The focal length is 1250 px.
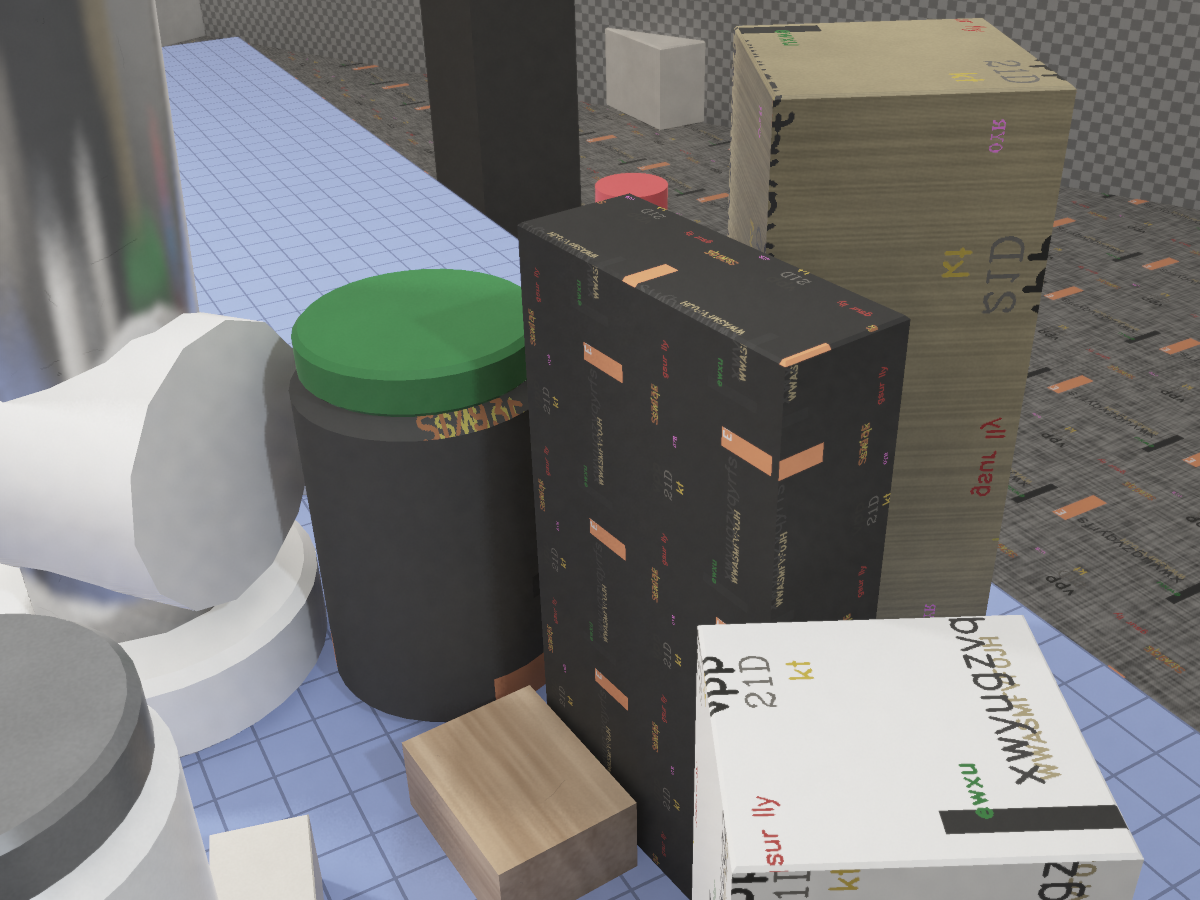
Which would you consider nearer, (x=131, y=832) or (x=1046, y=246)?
(x=131, y=832)

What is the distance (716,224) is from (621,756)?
94.79 inches

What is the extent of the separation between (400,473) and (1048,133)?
19.5 cm

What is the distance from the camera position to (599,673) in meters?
0.35

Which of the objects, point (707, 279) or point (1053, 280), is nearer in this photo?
point (707, 279)

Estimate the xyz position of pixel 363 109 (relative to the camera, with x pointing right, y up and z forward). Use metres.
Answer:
(-0.666, 0.959, 3.510)

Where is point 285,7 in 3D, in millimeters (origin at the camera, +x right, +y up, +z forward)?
(-1024, 1440, 4056)

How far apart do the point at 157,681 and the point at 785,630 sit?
0.22 metres

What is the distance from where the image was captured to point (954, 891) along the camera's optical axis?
0.699 feet

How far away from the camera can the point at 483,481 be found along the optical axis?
1.211ft

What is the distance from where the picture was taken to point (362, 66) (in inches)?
154.53

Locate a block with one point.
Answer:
(521,802)

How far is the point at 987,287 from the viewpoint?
0.32 meters

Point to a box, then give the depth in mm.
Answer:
(691,472), 282 mm

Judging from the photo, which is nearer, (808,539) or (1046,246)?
(808,539)

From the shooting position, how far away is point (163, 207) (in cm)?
36.4

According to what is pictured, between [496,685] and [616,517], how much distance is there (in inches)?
4.57

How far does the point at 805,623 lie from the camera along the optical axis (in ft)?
0.87

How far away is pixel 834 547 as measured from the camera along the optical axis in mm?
278
